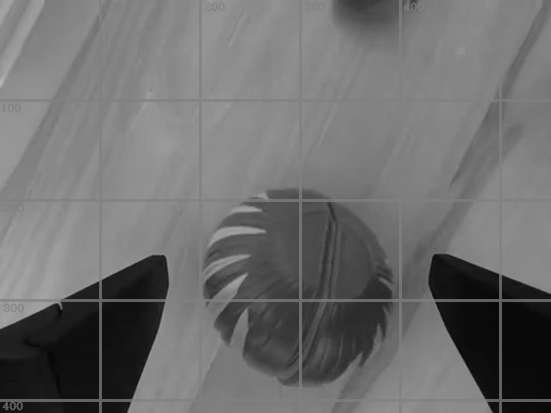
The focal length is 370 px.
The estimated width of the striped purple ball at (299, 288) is 0.054 metres.
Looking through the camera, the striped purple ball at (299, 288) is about 0.093 metres away.
